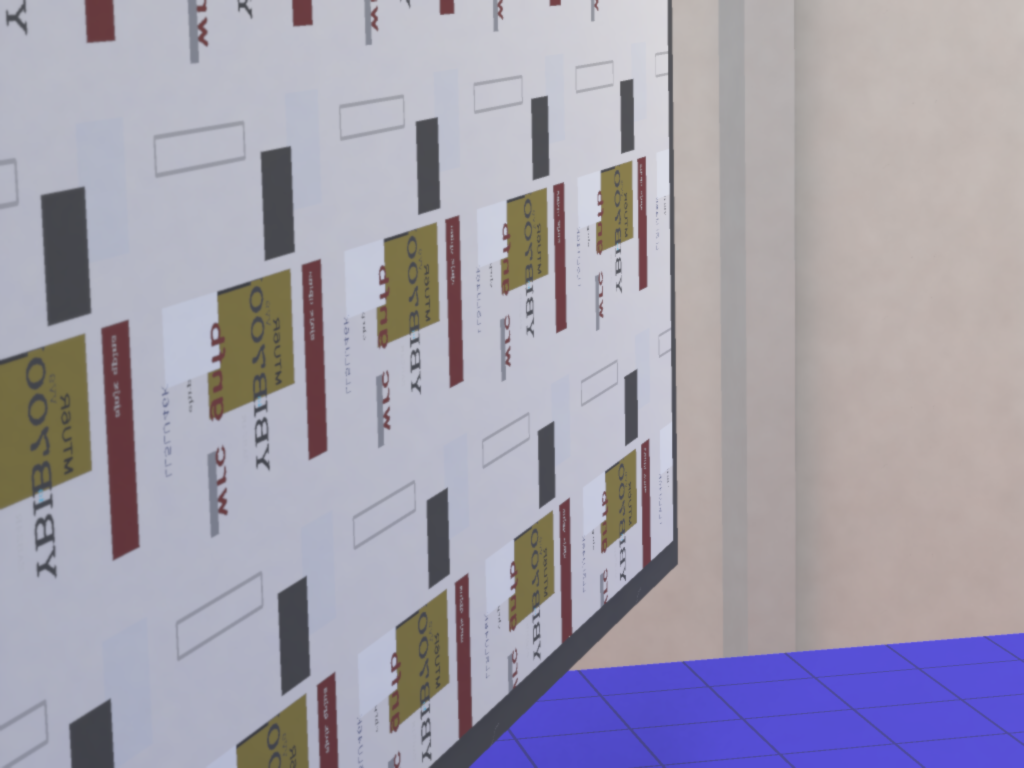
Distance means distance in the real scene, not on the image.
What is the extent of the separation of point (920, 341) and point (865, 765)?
81.90 inches

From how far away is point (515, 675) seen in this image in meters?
0.715

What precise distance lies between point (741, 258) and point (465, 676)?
2.373m

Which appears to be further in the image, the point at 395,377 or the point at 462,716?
the point at 462,716

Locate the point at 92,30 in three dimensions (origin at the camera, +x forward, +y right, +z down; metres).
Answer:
(0.454, -0.077, -0.065)

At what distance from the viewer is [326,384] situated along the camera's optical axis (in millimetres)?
569

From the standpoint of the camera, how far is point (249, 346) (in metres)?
0.527

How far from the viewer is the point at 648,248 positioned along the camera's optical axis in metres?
0.845

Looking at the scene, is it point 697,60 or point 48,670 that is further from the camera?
point 697,60

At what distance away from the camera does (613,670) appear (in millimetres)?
1091

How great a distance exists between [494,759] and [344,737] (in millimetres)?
393

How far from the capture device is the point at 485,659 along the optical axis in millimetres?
688

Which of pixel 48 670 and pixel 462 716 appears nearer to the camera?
pixel 48 670

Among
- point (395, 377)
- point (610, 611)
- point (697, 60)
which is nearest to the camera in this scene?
point (395, 377)

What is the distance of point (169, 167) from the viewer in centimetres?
48.7

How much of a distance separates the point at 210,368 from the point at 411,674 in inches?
5.86

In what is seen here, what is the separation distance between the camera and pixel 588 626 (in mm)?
789

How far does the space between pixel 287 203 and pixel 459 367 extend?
0.125 metres

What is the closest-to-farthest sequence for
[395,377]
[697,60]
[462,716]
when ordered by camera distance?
1. [395,377]
2. [462,716]
3. [697,60]

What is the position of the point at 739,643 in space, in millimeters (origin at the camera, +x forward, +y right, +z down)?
(3114, 287, 327)

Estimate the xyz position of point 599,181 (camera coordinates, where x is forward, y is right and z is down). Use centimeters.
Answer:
(78.4, 2.8, -6.4)

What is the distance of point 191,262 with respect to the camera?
0.498 metres

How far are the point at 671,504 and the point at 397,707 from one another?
0.282 metres
